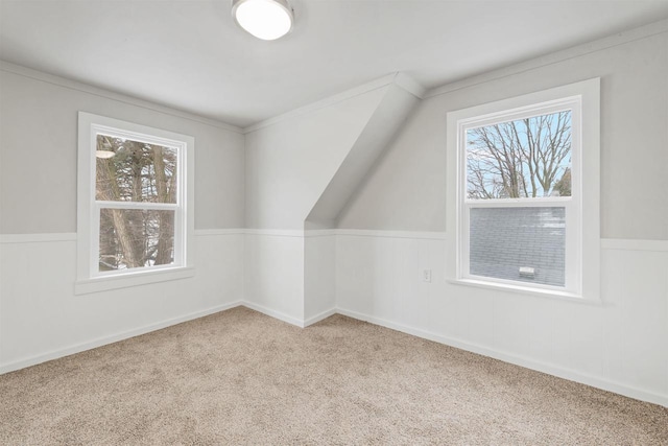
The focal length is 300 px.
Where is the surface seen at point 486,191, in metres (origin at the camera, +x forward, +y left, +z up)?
(2.53, -1.29, 0.26)

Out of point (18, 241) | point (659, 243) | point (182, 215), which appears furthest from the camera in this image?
point (182, 215)

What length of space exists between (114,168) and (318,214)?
199 cm

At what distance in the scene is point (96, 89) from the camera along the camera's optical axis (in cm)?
262

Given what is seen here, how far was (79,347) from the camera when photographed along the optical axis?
2543 millimetres

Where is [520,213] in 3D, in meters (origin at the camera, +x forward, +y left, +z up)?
(2.38, -1.48, 0.07)

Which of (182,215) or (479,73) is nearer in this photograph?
(479,73)

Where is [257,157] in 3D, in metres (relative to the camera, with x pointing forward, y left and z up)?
(3.66, 0.94, 0.80)

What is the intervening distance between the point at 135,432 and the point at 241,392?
1.93 feet

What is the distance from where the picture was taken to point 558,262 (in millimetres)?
2195

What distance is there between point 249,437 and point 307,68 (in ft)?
7.99

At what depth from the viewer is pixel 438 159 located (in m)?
2.67

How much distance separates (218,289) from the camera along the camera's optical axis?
3604 millimetres

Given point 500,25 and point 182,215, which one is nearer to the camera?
point 500,25

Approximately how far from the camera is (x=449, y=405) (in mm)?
1841

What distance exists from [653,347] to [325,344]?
2233 mm

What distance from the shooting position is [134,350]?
257 centimetres

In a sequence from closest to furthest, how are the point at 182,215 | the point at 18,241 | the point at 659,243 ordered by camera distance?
1. the point at 659,243
2. the point at 18,241
3. the point at 182,215

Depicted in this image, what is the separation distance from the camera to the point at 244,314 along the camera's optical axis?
3.47 m

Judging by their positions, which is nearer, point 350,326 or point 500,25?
point 500,25

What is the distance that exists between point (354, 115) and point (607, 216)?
6.50 feet

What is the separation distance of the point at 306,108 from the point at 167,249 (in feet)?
6.92

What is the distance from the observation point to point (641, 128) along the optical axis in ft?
6.07
